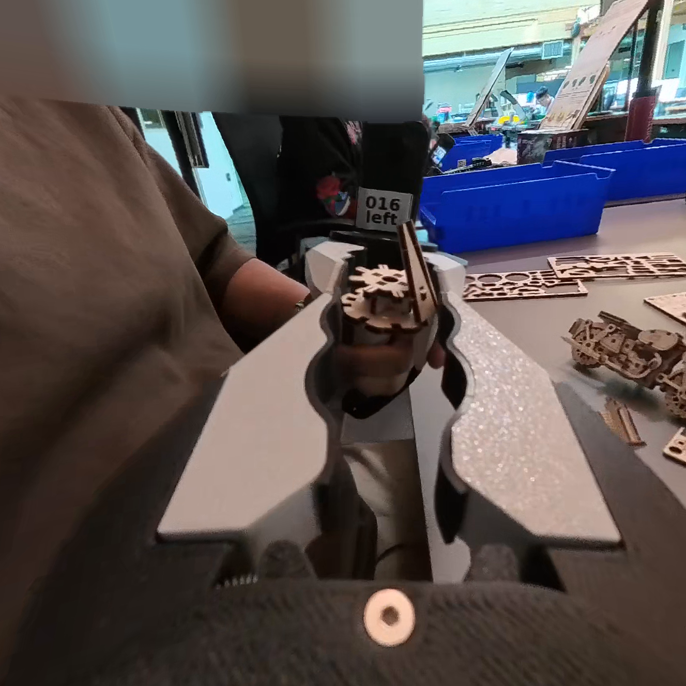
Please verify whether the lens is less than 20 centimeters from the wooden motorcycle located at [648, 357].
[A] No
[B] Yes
A
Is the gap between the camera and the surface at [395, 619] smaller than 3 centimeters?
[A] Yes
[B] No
B
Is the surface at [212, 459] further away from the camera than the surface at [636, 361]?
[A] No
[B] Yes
A
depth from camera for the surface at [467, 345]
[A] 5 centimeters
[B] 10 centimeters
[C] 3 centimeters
B
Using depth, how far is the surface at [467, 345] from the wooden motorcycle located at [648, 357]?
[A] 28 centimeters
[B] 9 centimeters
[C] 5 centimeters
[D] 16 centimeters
A
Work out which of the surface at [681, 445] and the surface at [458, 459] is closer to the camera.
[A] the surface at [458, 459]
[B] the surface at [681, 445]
A
